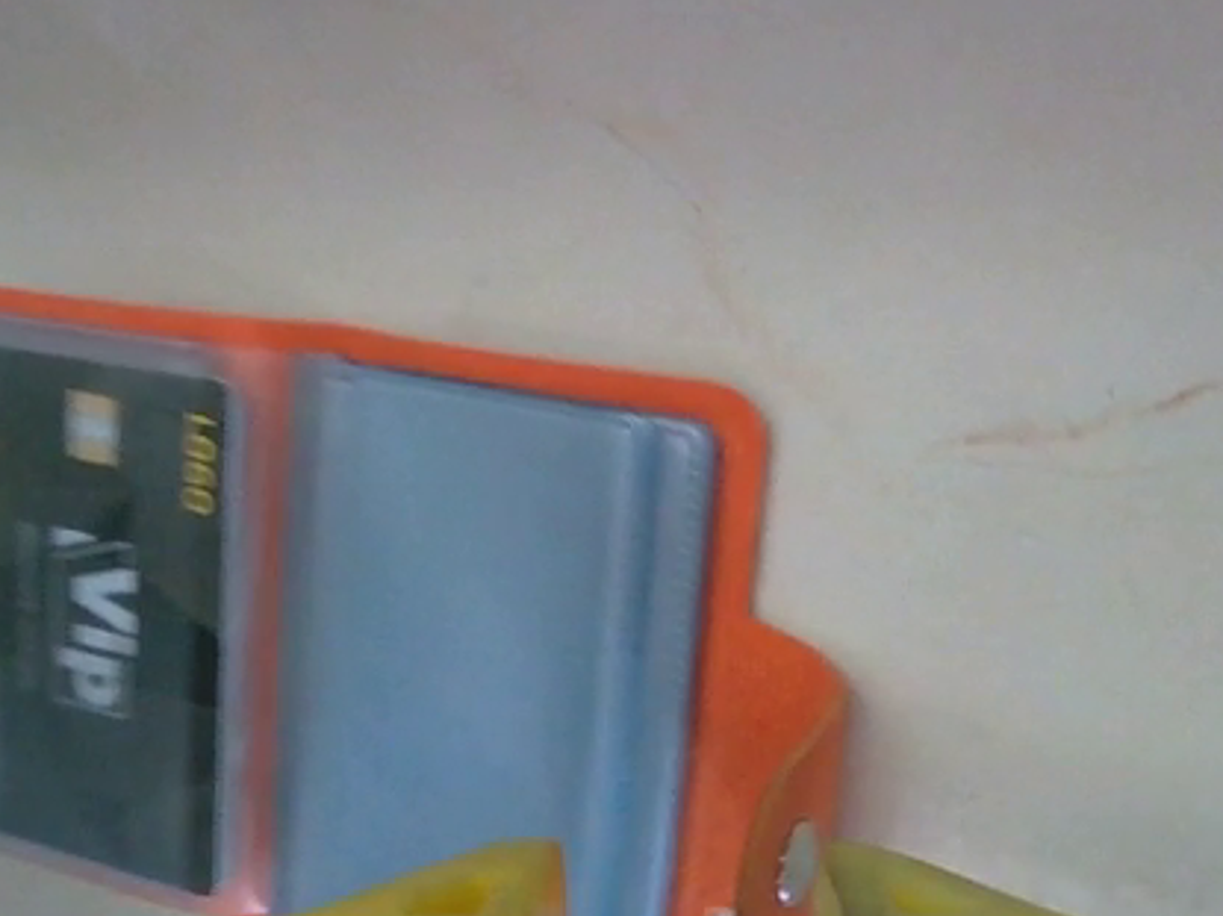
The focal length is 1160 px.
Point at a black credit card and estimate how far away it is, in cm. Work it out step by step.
Pixel: (92, 460)
Edges: (95, 360), (95, 861)
Size in the image = 861 − 360 = 501 px
Physical size ≈ 8.7 cm
Depth = focal length × physical size ÷ size in the image = 1160 × 8.7 ÷ 501 = 20.1 cm
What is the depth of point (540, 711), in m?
0.160
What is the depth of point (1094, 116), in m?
0.128
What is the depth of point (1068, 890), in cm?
13.9
